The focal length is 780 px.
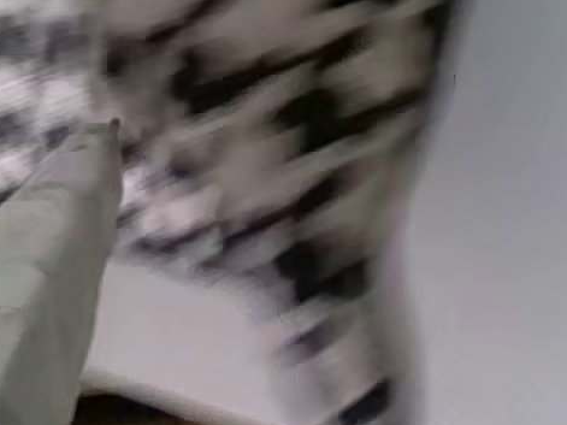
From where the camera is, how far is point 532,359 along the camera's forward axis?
18.8 centimetres

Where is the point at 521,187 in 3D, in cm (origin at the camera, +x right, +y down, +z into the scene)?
(5.9, -0.6, 19.3)

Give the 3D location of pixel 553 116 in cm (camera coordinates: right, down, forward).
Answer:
(6.6, -2.4, 18.9)

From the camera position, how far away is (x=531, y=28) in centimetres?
19.4

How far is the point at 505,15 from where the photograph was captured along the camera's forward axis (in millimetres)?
199

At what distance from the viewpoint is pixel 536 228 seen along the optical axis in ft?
0.624

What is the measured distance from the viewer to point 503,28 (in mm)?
199

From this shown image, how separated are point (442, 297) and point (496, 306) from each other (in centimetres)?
1.5

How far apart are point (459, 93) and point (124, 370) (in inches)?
6.08

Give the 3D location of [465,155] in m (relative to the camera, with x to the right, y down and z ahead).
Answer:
(0.047, -0.015, 0.203)

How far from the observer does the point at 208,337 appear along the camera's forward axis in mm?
257

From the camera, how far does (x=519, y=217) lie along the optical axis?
0.193 meters

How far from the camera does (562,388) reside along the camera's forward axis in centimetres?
18.4

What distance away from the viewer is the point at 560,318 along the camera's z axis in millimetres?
185
